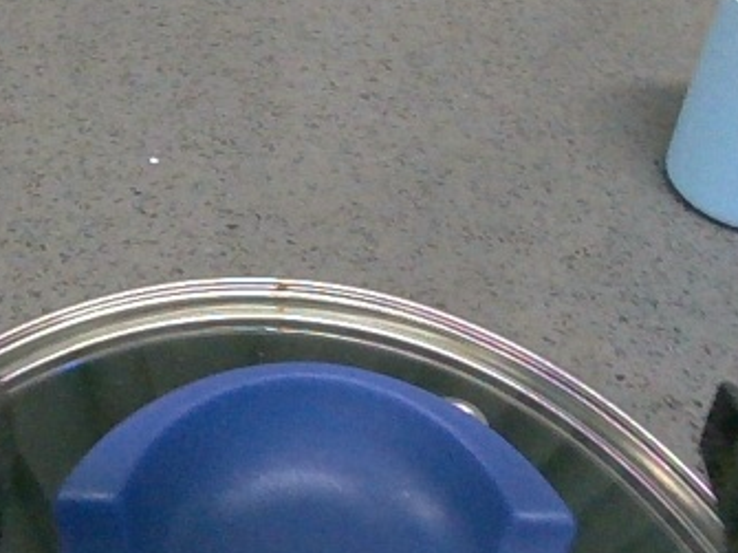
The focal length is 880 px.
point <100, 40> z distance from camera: 37 cm
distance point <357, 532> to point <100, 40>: 33 cm
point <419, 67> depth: 40 cm
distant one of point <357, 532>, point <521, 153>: point <521, 153>
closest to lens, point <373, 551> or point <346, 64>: point <373, 551>
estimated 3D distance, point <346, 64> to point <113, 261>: 16 cm
